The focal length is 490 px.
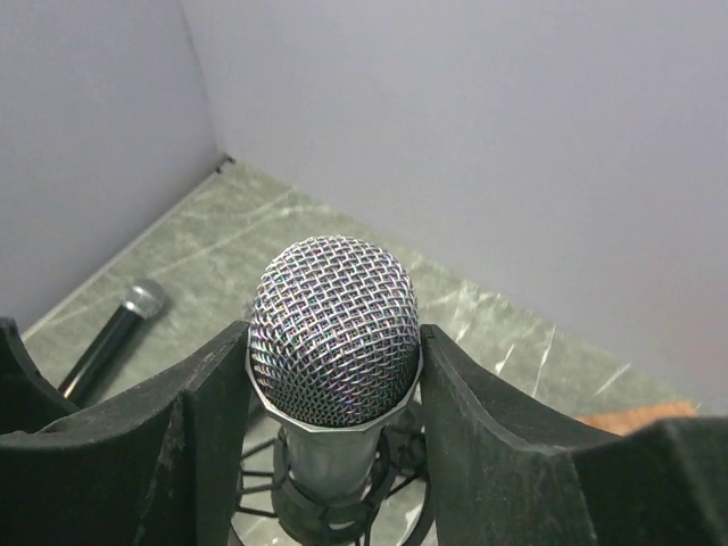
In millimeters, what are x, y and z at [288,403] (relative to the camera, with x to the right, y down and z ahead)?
(-18, 31, 119)

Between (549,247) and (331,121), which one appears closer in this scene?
(549,247)

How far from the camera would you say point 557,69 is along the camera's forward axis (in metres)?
0.408

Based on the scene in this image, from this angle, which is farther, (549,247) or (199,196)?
(199,196)

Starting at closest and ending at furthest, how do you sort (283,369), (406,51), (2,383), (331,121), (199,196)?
1. (283,369)
2. (2,383)
3. (406,51)
4. (331,121)
5. (199,196)

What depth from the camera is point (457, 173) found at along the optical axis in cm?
55.1

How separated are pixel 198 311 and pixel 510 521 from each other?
0.615m

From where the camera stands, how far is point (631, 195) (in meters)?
0.445

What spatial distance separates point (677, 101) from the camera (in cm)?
37.2

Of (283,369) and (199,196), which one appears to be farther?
(199,196)

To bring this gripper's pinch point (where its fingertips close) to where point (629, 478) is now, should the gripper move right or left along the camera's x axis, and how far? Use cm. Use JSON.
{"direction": "right", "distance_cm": 3.1}

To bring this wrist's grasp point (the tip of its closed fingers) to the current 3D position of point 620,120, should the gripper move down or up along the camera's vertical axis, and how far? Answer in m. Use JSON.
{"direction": "up", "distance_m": 0.144}

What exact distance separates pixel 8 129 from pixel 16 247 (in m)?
0.147

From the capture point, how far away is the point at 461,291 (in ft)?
2.119

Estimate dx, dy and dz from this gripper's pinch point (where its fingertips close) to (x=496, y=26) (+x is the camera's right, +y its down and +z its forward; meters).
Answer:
(0.120, -0.225, 0.265)

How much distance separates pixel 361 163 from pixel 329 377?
547mm

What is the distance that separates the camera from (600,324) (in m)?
0.576

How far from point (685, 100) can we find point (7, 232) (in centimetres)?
69.5

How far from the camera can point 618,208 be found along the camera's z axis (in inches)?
18.22

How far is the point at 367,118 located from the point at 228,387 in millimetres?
504

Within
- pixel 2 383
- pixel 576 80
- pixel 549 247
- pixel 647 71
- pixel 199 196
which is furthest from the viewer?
pixel 199 196

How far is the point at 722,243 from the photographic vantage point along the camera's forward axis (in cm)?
42.6

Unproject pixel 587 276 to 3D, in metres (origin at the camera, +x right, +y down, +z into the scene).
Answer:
(0.243, 0.004, 0.540)

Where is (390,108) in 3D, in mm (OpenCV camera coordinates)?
(29, -181, 543)

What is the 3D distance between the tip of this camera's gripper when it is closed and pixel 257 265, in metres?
0.540

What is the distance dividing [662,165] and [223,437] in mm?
429

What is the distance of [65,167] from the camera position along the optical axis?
1.953 ft
